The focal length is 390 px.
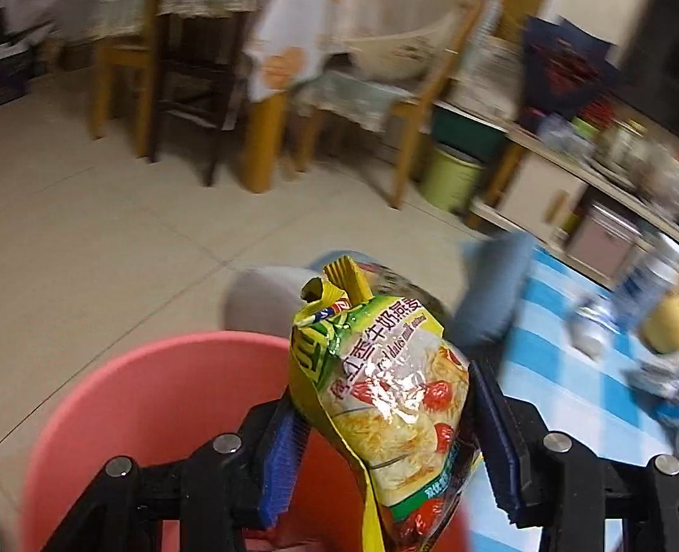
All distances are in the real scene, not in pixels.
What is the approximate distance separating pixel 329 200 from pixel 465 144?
0.580 m

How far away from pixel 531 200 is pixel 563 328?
1.082 m

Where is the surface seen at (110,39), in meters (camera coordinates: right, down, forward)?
(-0.983, -0.940, 1.148)

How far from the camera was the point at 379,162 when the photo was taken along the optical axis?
1.764m

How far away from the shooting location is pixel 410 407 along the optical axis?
84mm

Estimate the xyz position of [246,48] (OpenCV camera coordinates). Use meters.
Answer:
(-0.276, -0.620, 0.910)

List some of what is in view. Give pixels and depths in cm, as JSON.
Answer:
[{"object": "sharp yellow snack bag", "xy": [392, 402], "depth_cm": 8.4}]

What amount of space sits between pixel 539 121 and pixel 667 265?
1.067 m

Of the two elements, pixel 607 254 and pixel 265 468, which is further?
pixel 607 254

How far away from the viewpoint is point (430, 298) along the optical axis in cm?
66.3

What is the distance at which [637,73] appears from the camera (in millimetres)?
1028

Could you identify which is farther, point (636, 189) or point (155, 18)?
point (636, 189)

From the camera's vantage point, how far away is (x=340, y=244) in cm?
120.2

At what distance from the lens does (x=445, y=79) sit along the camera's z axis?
1.149m

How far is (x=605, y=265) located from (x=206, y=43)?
5.343ft

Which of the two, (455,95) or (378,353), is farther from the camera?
(455,95)

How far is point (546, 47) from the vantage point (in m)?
1.087

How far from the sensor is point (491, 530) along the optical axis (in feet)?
0.614
